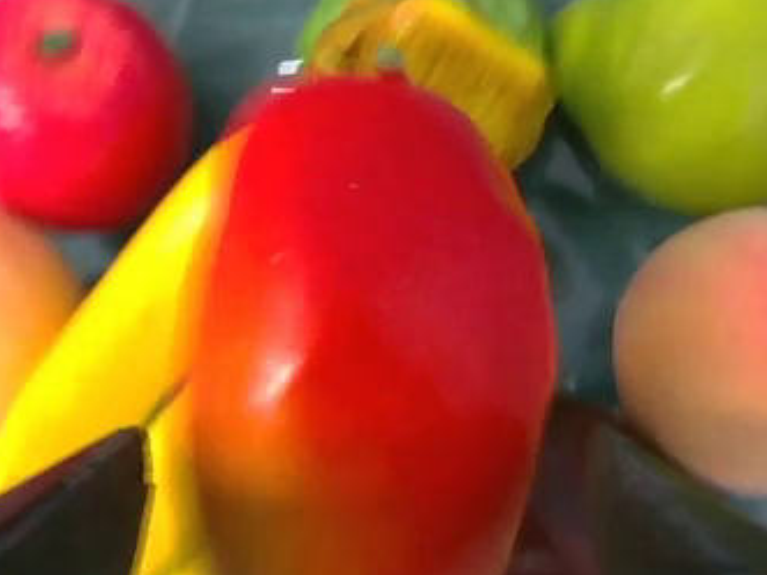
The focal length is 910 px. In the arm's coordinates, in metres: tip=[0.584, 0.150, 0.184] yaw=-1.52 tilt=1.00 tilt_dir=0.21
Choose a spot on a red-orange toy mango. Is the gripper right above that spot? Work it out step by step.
Red-orange toy mango: at (367, 404)
Where the gripper would land: (363, 454)
Offset right in the image: about 0.004 m
Offset up in the image: about 0.008 m
Image right, in the arm's axes = (cos(yaw), sin(yaw)) = (cos(-1.52), sin(-1.52)) = (0.051, -0.999)
Image up, in the arm's axes = (-sin(yaw), cos(yaw)) = (0.999, 0.051)
Move = offset right * image right + offset up * image up = 0.004 * (0.051, -0.999) + 0.008 * (0.999, 0.051) = (0.008, -0.004) m
Goal = tip + move = (0.584, 0.150) + (0.008, -0.004) = (0.592, 0.146) m
Distance to move = sqrt(0.008^2 + (-0.004)^2) = 0.009 m
Lined up (within 0.02 m)? 0.009 < 0.02, so yes
